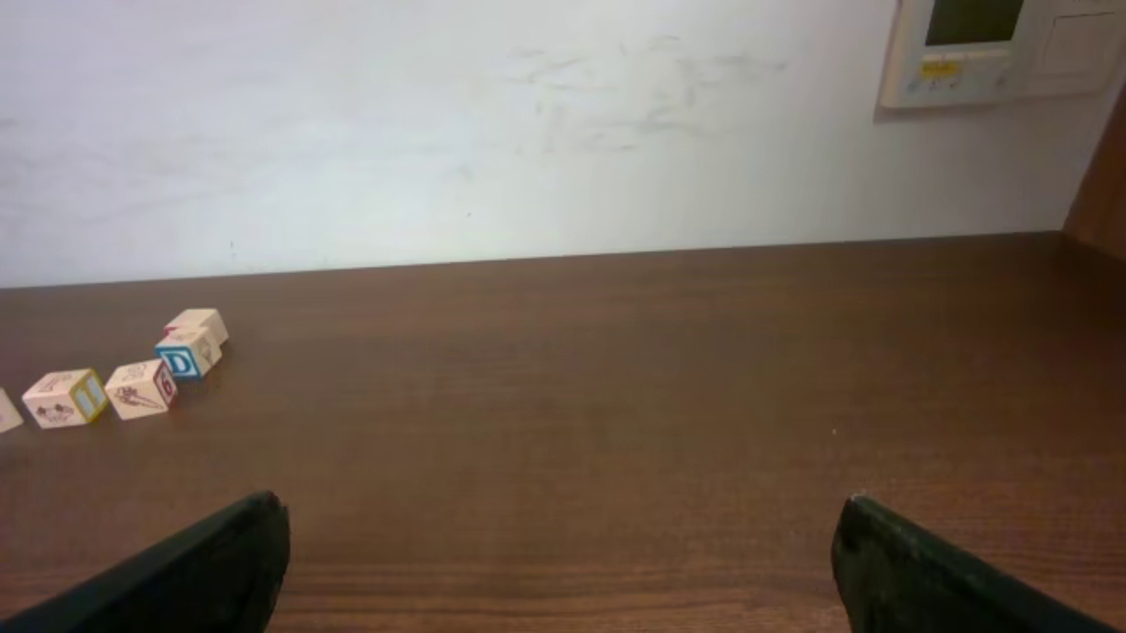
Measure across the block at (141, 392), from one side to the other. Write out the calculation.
Real size ≈ 3.9 cm
Edges: (135, 365), (147, 416)
Apparent size = √((147 - 135)² + (416 - 365)²) = 52 px
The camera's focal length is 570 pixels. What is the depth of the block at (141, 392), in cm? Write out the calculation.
Distance = focal length · real size / apparent size = 570 · 3.9 / 52 = 42.8 cm
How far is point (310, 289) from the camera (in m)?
0.596
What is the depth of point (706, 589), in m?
0.271
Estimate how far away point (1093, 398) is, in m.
0.380
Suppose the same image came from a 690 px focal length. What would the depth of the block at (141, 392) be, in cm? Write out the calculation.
Distance = focal length · real size / apparent size = 690 · 3.9 / 52 = 51.8 cm
